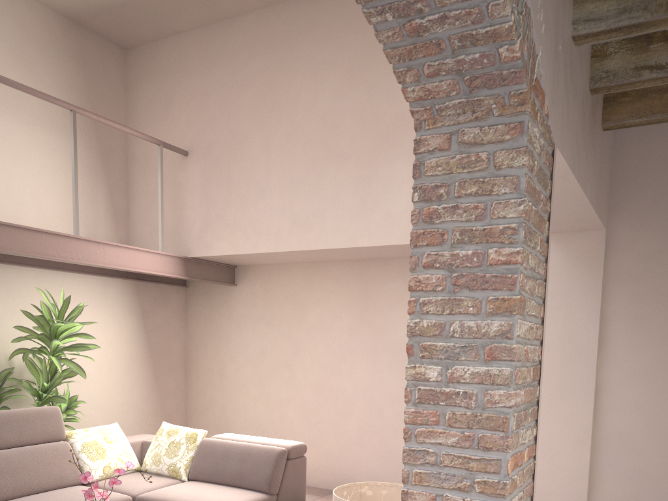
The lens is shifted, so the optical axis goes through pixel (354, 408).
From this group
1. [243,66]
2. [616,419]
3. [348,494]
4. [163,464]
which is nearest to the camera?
[348,494]

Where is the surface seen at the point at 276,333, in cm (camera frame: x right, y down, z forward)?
(-80, -77, 606)

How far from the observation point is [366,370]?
5.60 meters

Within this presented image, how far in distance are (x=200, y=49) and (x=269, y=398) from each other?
3300mm

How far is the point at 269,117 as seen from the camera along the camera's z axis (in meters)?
5.07

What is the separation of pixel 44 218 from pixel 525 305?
4.77 m

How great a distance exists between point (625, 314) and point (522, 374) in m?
2.25

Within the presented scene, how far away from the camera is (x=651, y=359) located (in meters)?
3.84

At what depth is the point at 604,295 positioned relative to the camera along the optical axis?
155 inches

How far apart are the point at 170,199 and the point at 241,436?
259cm

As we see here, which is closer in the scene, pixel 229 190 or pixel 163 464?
pixel 163 464

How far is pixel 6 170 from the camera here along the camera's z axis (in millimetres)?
4873

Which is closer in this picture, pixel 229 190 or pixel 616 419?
pixel 616 419

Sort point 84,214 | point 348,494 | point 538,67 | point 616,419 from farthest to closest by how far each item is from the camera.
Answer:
point 84,214
point 616,419
point 348,494
point 538,67

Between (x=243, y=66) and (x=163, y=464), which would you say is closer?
(x=163, y=464)

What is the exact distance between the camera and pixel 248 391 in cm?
630

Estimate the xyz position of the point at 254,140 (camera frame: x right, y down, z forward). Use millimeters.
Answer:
(-874, -2342, 5169)

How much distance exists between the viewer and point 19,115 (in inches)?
194

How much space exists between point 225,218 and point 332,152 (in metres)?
1.21

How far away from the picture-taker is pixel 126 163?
5.90m

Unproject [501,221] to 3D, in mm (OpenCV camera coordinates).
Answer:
(486, -615, 1944)

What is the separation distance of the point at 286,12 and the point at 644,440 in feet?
14.4

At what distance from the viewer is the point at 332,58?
474cm
